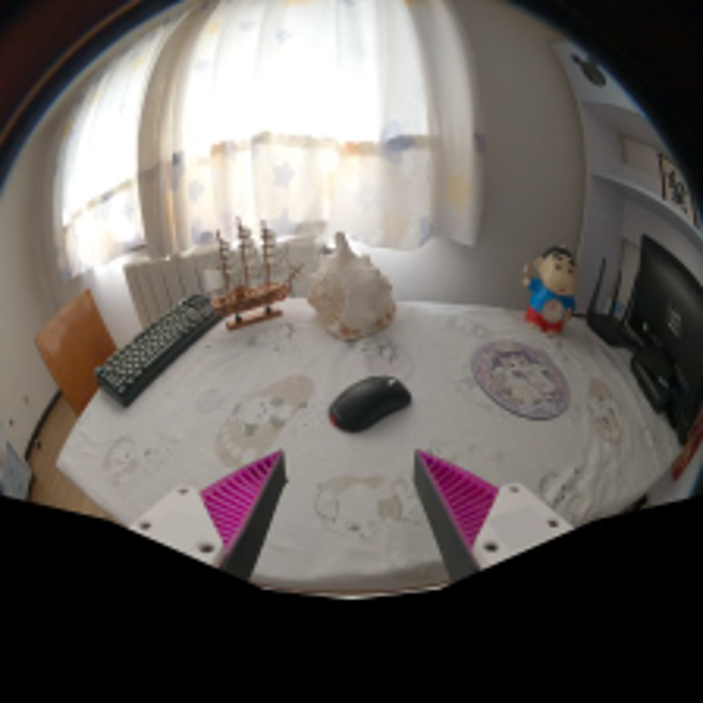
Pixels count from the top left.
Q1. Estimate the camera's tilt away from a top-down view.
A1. 53 deg

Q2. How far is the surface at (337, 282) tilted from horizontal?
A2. 59 deg

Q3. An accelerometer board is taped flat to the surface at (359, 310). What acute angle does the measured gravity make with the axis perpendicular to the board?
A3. 75 deg

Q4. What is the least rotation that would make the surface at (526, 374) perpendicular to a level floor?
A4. 89 deg

